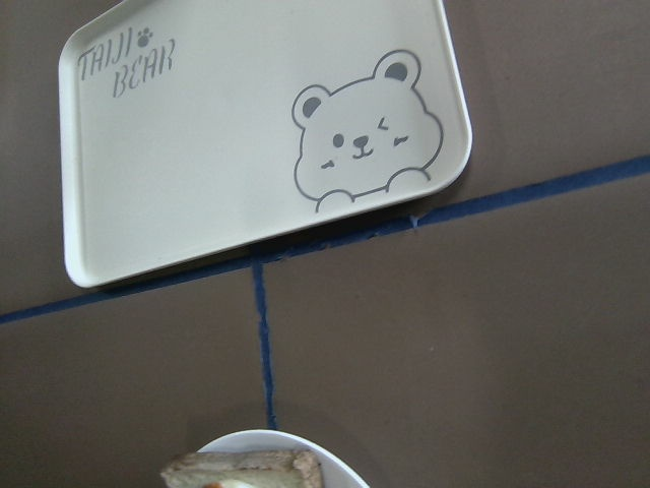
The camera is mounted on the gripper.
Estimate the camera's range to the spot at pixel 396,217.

The depth is 30.4 cm.

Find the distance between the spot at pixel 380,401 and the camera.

Approximately 29.5 cm.

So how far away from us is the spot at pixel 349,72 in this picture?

The depth is 33.2 cm.

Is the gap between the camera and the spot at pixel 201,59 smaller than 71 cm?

yes

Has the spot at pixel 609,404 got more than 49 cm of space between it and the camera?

no

